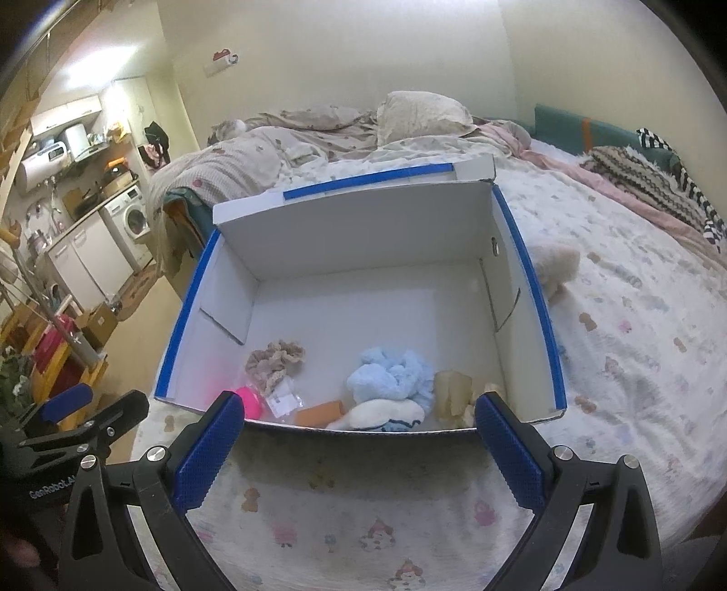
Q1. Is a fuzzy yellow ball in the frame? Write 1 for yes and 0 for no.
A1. 0

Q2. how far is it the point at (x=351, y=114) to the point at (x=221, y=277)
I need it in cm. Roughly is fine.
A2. Just about 143 centimetres.

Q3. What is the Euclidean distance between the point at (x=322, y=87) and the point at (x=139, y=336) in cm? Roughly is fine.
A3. Roughly 189 centimetres.

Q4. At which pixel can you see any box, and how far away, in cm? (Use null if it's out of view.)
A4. (x=363, y=254), 35 centimetres

